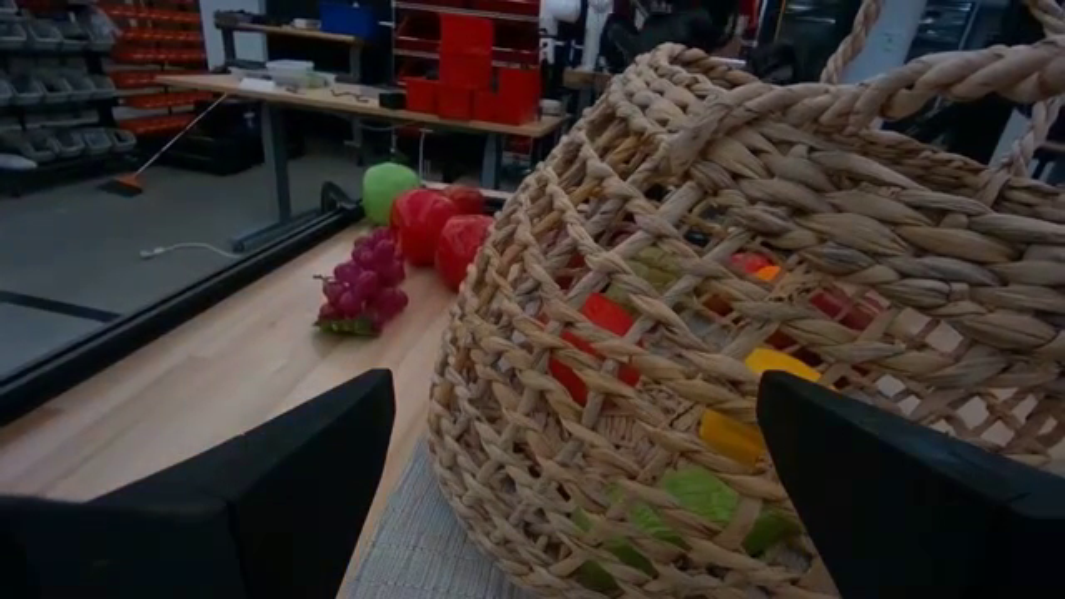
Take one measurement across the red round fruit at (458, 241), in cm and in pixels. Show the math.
True span ≈ 7.1 cm
Opposite edges: (440, 277), (473, 215)
Span in the image = √((473 − 440)² + (277 − 215)²) = 70 px
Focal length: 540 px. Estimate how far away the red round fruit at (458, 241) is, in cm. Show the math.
Distance = focal length × true span ÷ span in the image = 540 × 7.1 ÷ 70 = 54.8 cm
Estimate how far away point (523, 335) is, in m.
0.187
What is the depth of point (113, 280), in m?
2.330
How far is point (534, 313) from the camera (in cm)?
19.1
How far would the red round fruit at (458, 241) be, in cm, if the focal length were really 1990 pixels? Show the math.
Distance = focal length × true span ÷ span in the image = 1990 × 7.1 ÷ 70 = 201.8 cm
